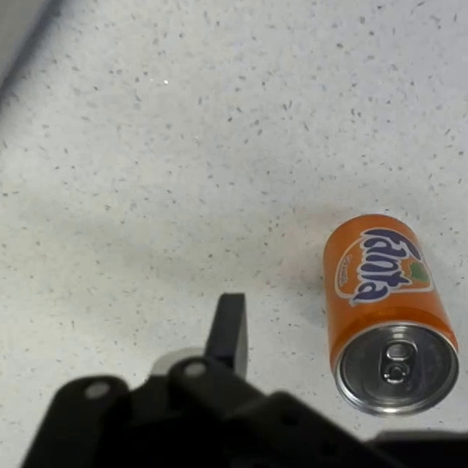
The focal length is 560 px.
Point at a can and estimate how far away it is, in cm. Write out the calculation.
Location: (388, 326)
Edge pixels: (327, 318), (443, 310)
Span in pixels = √((443 − 327)² + (318 − 310)²) = 116 px
Actual span ≈ 5.2 cm
Distance from the camera = focal length × actual span ÷ span in pixels = 560 × 5.2 ÷ 116 = 25.1 cm
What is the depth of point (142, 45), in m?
0.28
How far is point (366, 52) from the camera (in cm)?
27.4
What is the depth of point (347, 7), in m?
0.26
